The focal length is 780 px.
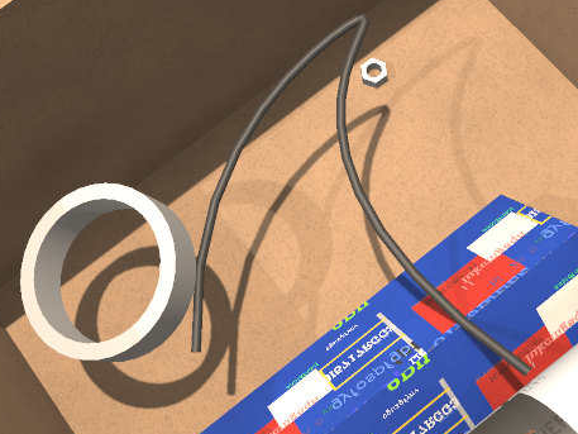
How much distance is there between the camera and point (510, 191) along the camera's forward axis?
500 mm

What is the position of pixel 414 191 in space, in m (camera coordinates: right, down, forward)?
(0.081, -0.016, 0.505)

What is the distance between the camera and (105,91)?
412 millimetres

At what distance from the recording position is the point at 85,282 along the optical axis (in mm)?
508

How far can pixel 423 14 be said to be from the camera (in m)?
0.540

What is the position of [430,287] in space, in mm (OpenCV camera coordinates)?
(70, 35, 385)

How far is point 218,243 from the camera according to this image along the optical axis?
0.507m

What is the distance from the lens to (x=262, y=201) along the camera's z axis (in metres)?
0.512

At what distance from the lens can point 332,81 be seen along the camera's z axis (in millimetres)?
532

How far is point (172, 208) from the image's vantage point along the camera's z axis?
0.517 m

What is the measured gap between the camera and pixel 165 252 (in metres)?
0.395
